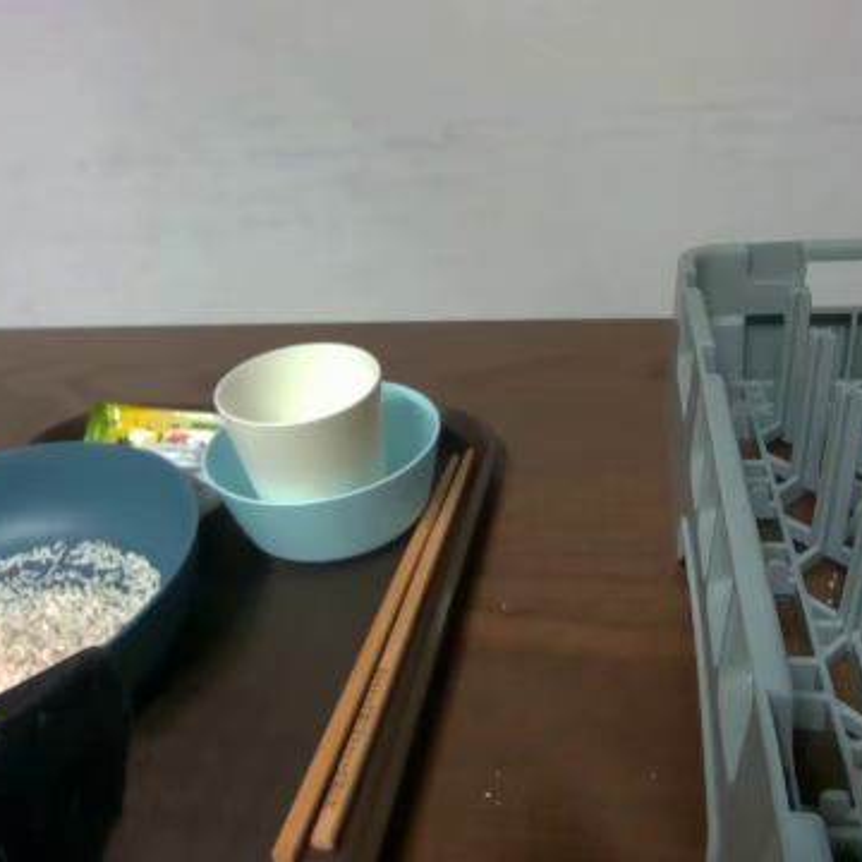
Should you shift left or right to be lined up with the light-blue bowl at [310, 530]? Left
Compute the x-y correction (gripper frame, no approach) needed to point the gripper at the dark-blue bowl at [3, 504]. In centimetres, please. Left 25.8 centimeters; down 13.1 centimeters
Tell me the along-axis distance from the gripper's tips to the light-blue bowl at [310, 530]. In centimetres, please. 23.2 centimeters
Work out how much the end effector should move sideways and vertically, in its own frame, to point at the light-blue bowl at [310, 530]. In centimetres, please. Left 8.8 centimeters; down 11.9 centimeters
